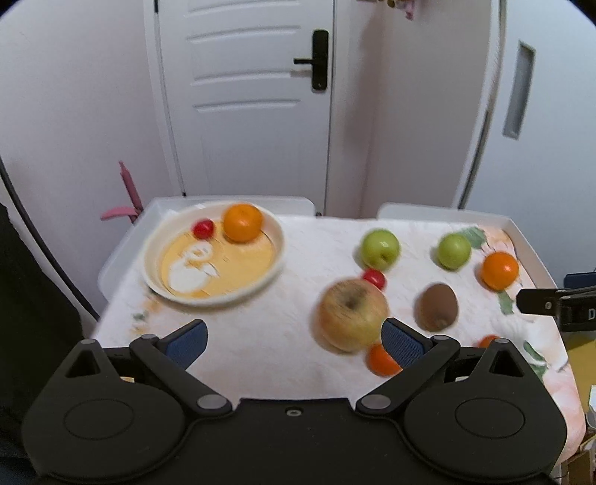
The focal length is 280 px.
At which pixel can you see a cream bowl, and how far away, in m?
[277, 262], 0.324 m

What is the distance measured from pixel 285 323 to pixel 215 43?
117.9 centimetres

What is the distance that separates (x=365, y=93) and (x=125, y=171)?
991mm

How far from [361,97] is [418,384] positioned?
4.043ft

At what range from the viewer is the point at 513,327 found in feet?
0.92

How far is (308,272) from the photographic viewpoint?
36.0 centimetres

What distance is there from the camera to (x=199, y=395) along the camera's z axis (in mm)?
62

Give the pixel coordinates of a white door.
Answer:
(245, 100)

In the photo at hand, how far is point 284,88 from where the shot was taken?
1.03 metres

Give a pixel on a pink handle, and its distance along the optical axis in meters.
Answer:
(131, 188), 0.516 meters

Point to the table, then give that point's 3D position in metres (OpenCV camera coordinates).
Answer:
(260, 335), at (-0.036, 0.083, 0.292)

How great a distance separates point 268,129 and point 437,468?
1291 millimetres

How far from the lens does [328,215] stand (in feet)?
4.81

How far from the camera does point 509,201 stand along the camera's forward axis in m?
0.47

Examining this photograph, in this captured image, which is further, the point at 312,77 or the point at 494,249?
the point at 312,77

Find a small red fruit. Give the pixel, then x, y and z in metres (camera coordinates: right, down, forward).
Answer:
(203, 228), at (-0.131, -0.043, 0.386)

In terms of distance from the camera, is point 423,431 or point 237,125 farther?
point 237,125

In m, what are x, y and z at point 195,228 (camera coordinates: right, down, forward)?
(-0.144, -0.044, 0.387)

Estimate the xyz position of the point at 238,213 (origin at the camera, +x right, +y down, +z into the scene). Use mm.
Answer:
(-75, -61, 370)

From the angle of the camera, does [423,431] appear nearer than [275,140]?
Yes

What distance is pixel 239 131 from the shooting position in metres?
1.17

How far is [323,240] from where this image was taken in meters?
0.41

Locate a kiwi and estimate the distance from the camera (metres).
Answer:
[436, 306], 0.279 metres
